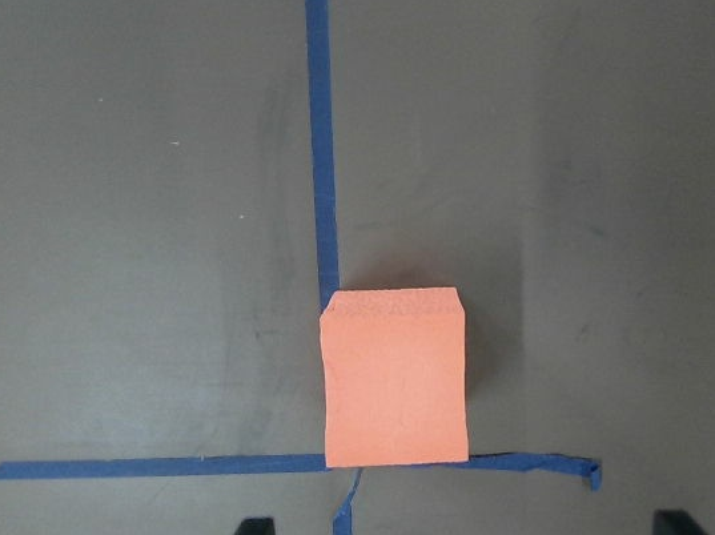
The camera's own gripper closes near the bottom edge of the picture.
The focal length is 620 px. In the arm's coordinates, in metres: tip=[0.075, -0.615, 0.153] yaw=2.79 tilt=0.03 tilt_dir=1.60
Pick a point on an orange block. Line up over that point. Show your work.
Orange block: at (392, 344)
Spot straight below the gripper: (441, 413)
Offset right in the image ≈ -0.019 m
Offset up in the image ≈ 0.029 m
Image right, in the arm's axes = (cos(yaw), sin(yaw)) = (cos(2.79), sin(2.79)) = (-0.939, 0.344)
Image up, in the arm's axes = (-sin(yaw), cos(yaw)) = (-0.344, -0.939)
Move = offset right * image right + offset up * image up = -0.019 * (-0.939, 0.344) + 0.029 * (-0.344, -0.939) = (0.008, -0.034) m
Target = tip + move = (0.075, -0.615) + (0.008, -0.034) = (0.083, -0.649) m
Distance to move = sqrt(0.008^2 + (-0.034)^2) = 0.035 m
Already lined up (within 0.02 m)? 0.035 >= 0.02, so no
